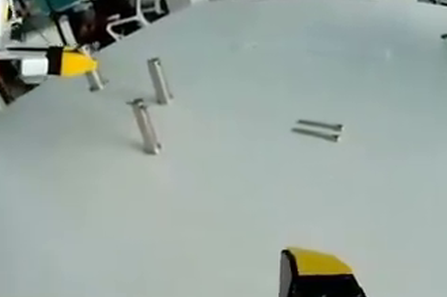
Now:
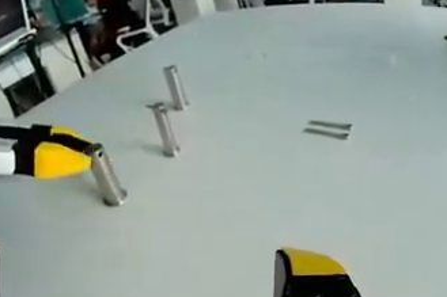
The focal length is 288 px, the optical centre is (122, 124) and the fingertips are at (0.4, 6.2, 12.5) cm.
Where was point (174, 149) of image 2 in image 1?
[155, 147]
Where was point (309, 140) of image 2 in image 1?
[298, 140]
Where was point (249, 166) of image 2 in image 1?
[233, 166]
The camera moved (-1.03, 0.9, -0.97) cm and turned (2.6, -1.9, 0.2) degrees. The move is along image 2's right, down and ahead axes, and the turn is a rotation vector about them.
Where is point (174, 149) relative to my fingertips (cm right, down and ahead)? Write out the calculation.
Same point in image 1: (155, 147)
Lens distortion: too large to triangulate
Estimated depth ≈ 32.4 cm
Right of the camera = (x − centre x) × depth / focal length = (174 − 122) × 32.4 / 288 = 5.8 cm
Down from the camera = (y − centre y) × depth / focal length = (149 − 124) × 32.4 / 288 = 2.8 cm
Offset = (right, down, depth) − fingertips = (5.8, 2.8, 32.4) − (0.4, 6.2, 12.5) = (5.4, -3.4, 19.9) cm
Between the fingers? no
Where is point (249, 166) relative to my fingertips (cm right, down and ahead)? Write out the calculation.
Same point in image 1: (233, 166)
Lens distortion: too large to triangulate
Estimated depth ≈ 26.4 cm
Right of the camera ≈ 12.6 cm
Down from the camera ≈ 4.1 cm
Offset = (right, down, depth) − fingertips = (12.6, 4.1, 26.4) − (0.4, 6.2, 12.5) = (12.2, -2.1, 13.9) cm
Between the fingers? no
